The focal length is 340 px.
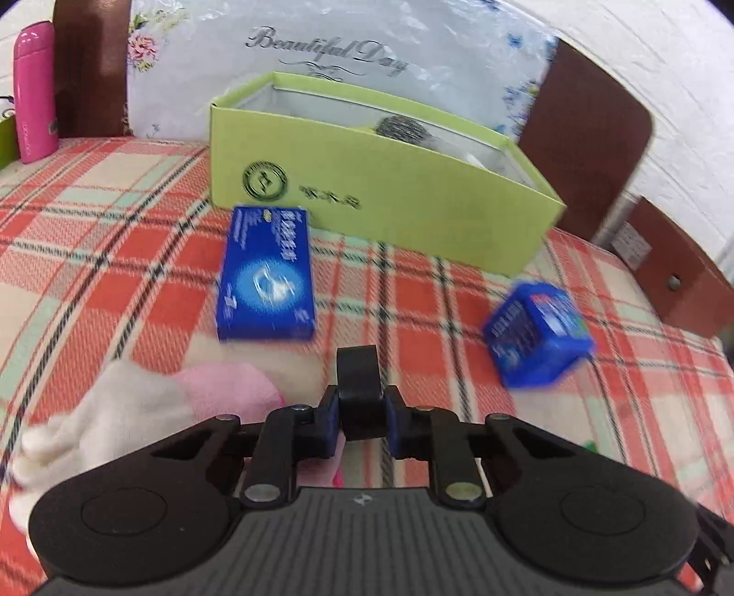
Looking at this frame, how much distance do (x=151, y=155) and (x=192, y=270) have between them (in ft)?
0.67

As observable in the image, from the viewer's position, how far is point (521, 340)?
7.72 inches

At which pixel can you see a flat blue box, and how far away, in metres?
(267,275), 0.191 metres

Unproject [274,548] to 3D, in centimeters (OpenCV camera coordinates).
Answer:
(-1.5, 4.0, 4.5)

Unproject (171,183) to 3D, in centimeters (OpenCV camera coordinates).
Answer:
(-17.4, -11.5, 26.0)

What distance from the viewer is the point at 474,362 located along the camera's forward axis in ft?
0.70

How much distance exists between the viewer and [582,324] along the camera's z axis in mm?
187

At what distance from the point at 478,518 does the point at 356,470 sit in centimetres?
10.5

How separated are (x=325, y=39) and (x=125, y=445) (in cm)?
37.9

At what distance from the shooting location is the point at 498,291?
271mm

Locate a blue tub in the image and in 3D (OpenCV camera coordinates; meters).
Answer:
(536, 334), at (0.104, 0.015, 0.184)

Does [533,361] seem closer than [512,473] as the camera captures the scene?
No

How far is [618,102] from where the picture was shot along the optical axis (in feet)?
0.94

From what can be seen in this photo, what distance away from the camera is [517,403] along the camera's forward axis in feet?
0.65

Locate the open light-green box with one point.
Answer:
[367,201]

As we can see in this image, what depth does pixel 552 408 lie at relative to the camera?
0.668 feet

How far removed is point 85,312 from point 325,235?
18.3 cm

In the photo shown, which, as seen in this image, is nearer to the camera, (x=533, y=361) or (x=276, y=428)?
(x=276, y=428)

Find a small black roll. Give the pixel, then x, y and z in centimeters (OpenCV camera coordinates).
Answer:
[358, 390], at (-0.1, 3.2, 13.4)

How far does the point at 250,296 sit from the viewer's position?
0.18 meters

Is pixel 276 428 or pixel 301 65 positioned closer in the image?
pixel 276 428
